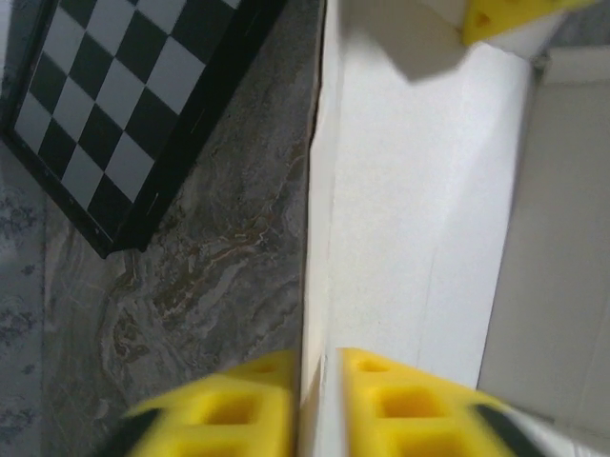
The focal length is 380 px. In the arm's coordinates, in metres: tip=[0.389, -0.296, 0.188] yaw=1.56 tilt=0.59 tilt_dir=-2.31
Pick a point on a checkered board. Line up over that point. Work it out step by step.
Checkered board: at (121, 64)
Where the gripper would land: (366, 324)
Gap right in the picture ≈ -0.218 m
Gap up in the picture ≈ 0.147 m
Picture right, in the arm's axes = (cos(yaw), sin(yaw)) = (cos(1.56), sin(1.56)) = (0.011, 1.000)
Picture up, in the arm's axes = (-sin(yaw), cos(yaw)) = (-1.000, 0.011)
Move = gap right × picture right + gap up × picture up = -0.218 × (0.011, 1.000) + 0.147 × (-1.000, 0.011) = (-0.149, -0.216) m
Target = tip + move = (0.389, -0.296) + (-0.149, -0.216) = (0.240, -0.512) m
Distance to move = √((-0.149)² + (-0.216)²) = 0.262 m
Lined up before the move (within 0.02 m)? 0.262 ≥ 0.02, so no
